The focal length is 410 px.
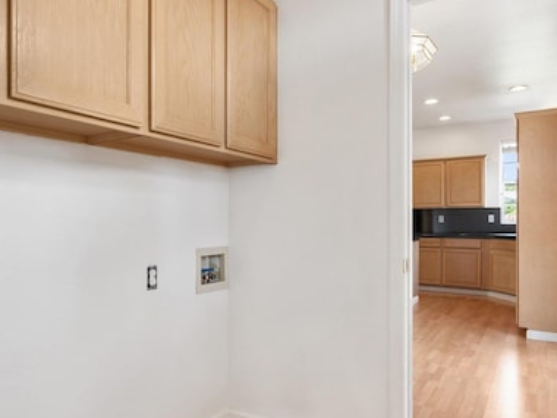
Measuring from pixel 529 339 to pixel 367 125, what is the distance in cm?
363

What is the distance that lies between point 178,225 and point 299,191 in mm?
637

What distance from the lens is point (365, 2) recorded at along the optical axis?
2004 millimetres

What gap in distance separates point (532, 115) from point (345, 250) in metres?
3.37

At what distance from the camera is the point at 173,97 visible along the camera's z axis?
62.1 inches

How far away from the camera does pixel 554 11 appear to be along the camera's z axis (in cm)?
342

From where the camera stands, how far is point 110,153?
5.50 feet

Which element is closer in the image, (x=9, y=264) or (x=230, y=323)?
(x=9, y=264)

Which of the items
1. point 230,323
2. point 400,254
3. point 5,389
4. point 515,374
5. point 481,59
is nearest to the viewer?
point 5,389

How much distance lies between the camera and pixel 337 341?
2.01 meters

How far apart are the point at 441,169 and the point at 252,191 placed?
19.1ft

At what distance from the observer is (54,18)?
1178 mm

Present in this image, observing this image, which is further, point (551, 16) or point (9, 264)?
point (551, 16)

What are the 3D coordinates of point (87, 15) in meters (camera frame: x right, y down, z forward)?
(-0.60, -0.60, 1.27)

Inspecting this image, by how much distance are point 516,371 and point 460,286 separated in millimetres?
3633

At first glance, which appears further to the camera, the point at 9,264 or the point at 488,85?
the point at 488,85

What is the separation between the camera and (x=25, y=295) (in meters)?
1.33

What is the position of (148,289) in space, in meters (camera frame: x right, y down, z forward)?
(-0.59, 0.37, 1.82)

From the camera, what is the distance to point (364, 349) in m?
1.94

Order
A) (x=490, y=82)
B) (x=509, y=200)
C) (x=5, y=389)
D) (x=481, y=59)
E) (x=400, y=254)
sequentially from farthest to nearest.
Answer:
1. (x=509, y=200)
2. (x=490, y=82)
3. (x=481, y=59)
4. (x=400, y=254)
5. (x=5, y=389)

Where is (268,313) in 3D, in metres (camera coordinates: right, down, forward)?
(-0.06, 0.56, 2.20)

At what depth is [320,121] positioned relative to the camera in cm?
209

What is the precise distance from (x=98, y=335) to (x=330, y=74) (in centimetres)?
158
